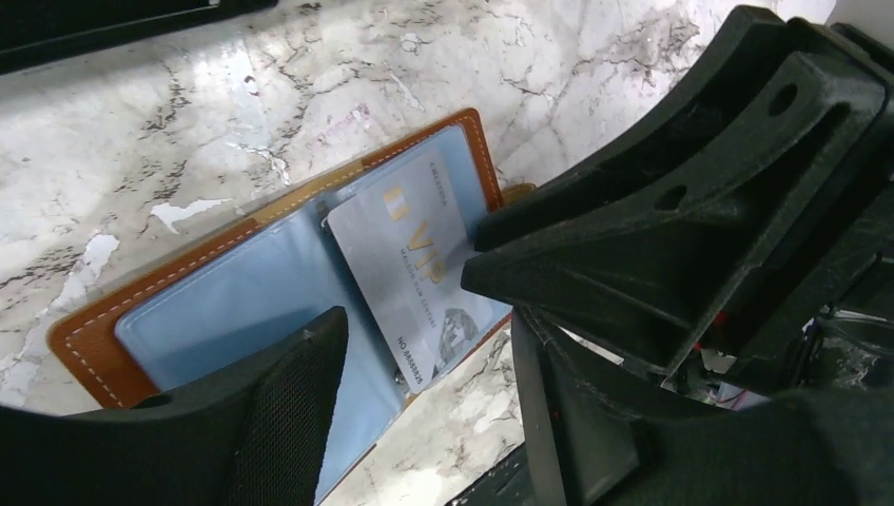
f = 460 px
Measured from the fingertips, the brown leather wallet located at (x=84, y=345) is 92 mm away.
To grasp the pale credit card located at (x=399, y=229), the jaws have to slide left.
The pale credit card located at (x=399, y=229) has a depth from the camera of 165 mm.
